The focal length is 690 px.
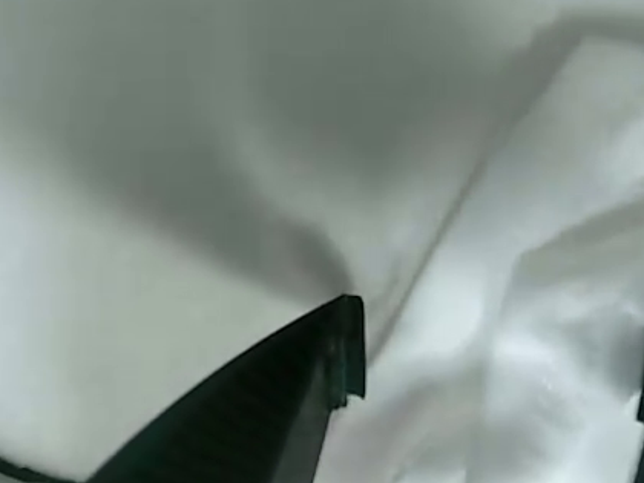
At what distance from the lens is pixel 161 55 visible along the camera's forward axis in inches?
3.91

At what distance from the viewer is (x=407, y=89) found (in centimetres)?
9.4

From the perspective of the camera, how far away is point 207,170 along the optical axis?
109 millimetres

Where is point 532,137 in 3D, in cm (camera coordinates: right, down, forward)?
(3.0, -1.5, 9.5)

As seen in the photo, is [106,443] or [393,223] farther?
[106,443]

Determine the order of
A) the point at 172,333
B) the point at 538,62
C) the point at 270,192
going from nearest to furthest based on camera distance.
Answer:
the point at 538,62
the point at 270,192
the point at 172,333

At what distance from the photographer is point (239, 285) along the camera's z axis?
120 mm

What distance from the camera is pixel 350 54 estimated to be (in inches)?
3.66

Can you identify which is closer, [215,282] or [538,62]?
[538,62]

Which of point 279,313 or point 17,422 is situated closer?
point 279,313

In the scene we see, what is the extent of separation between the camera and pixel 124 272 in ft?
0.409

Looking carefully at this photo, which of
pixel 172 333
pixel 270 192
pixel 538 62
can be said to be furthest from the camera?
pixel 172 333

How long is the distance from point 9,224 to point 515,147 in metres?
0.085

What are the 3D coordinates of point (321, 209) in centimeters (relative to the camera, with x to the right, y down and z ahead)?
(0.0, -0.5, 10.9)

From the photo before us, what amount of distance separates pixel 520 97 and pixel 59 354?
0.100 m

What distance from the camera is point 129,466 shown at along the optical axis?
0.092m

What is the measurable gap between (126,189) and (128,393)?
0.156 feet

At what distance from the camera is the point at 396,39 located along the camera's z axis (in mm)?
90

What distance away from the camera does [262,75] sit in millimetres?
98

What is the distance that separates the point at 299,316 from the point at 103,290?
0.116 ft

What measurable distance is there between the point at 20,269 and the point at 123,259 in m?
0.020

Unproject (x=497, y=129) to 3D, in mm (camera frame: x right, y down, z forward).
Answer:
(25, -16, 95)
